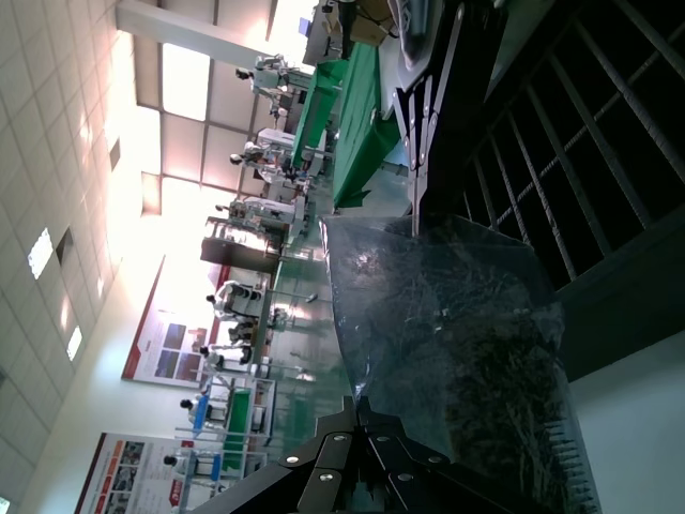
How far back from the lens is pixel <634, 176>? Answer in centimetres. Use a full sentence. Pixel <634, 176> has a depth from the camera of 32.2 centimetres.
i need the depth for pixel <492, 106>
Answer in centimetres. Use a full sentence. The picture puts pixel <492, 106> at a depth of 52.8 centimetres.
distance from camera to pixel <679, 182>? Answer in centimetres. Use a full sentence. The estimated depth of pixel <679, 182> from the camera is 28.7 centimetres.
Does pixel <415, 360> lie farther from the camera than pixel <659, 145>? Nope
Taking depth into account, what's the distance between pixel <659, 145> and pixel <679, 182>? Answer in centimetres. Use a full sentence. The estimated distance from pixel <679, 182> to pixel <659, 145> is 3.4 centimetres.
